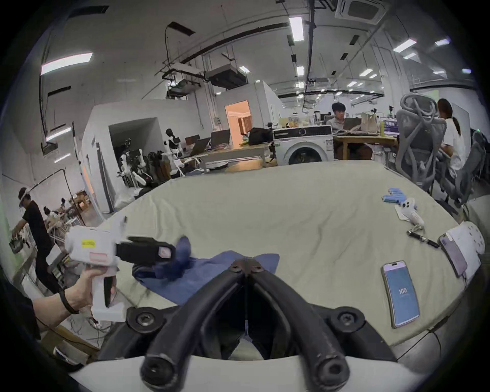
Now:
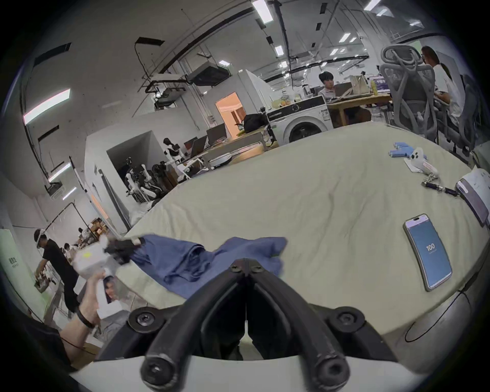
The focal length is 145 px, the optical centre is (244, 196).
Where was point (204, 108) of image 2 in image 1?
[213, 108]
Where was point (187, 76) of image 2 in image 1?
[205, 73]
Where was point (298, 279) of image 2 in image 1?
hidden
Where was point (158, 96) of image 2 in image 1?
[173, 85]
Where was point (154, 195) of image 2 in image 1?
[144, 183]
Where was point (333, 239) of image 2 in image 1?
[316, 269]
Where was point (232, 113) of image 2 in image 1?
[238, 120]
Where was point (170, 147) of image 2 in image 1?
[171, 139]
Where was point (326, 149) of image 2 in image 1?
[323, 180]
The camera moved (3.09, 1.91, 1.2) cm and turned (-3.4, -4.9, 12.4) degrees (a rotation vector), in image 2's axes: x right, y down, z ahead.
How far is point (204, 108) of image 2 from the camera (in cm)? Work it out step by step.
Match in image 1: (213, 108)
Lens distortion: too large to triangulate
Depth by eye ≈ 559.5 cm
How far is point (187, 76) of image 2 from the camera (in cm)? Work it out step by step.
Match in image 1: (205, 73)
Lens distortion: too large to triangulate
Depth by eye ≈ 413.0 cm
